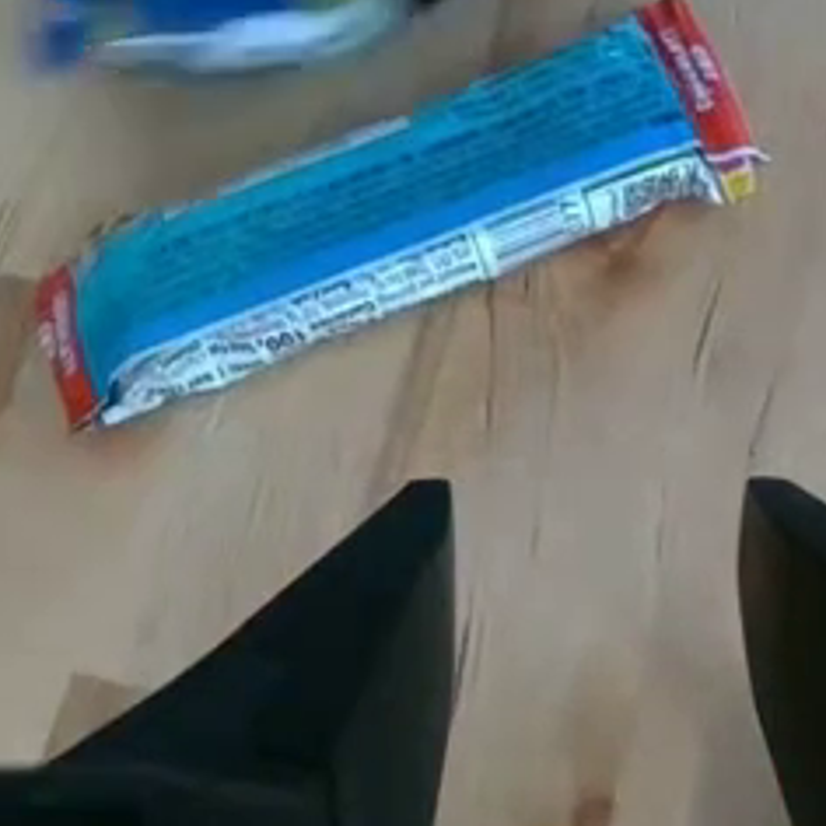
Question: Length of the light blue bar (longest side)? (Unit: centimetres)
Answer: 12.6 centimeters

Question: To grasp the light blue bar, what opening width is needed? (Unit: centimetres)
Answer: 3.2 centimeters

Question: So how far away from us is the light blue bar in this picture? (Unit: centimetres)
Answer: 18.6 centimeters

